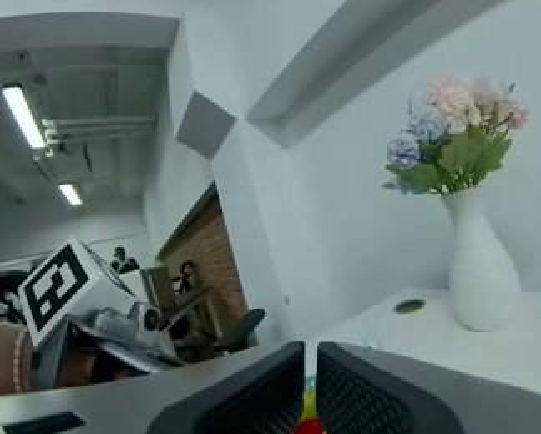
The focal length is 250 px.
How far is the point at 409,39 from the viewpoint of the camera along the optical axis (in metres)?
0.49

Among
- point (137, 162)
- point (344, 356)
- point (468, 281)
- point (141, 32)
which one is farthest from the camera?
point (137, 162)

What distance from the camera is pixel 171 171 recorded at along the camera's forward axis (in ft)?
8.15

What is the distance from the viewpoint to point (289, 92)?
0.84 meters

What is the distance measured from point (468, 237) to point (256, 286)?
0.89 metres

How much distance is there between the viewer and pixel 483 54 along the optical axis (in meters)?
0.36

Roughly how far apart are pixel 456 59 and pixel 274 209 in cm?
73.2

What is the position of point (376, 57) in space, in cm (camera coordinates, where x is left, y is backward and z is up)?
(-27.8, -58.6, 44.7)

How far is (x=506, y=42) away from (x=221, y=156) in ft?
3.62

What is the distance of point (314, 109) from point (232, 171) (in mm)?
433

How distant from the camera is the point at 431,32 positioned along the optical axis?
43.9cm

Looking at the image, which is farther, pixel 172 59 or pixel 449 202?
pixel 172 59

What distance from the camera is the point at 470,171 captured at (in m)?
0.25

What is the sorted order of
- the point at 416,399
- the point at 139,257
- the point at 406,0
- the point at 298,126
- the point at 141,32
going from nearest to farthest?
the point at 416,399, the point at 406,0, the point at 298,126, the point at 141,32, the point at 139,257

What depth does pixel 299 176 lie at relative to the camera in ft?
3.19

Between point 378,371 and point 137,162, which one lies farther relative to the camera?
point 137,162

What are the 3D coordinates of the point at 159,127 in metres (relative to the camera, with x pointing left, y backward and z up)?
(1.318, -2.826, 1.032)

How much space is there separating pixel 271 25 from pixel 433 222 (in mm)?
793

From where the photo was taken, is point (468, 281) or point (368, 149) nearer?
point (468, 281)

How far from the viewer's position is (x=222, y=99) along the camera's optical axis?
942mm

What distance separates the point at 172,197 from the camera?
257.8 centimetres

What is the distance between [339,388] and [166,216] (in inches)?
128.86

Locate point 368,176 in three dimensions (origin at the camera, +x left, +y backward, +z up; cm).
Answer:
(-28.4, -69.4, 12.2)
